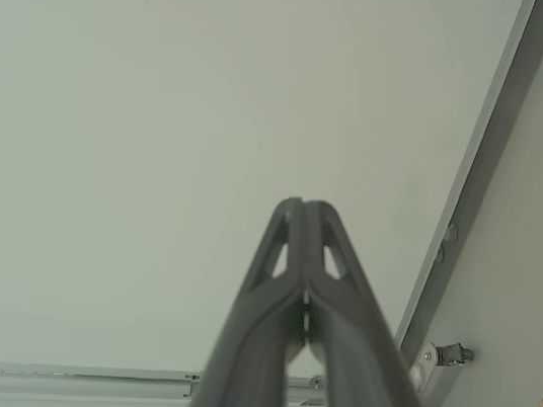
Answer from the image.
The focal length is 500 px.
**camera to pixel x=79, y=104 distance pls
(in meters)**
It's about 0.764 m away.

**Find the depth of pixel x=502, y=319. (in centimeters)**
It's 81.5 cm away.

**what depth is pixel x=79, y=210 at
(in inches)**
Looks like 34.2 in.

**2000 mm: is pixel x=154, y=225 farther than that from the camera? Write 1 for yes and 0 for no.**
0

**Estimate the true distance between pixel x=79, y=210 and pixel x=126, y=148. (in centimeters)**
I'd say 15.3 cm.

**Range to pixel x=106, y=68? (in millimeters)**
Roughly 733 mm from the viewpoint.

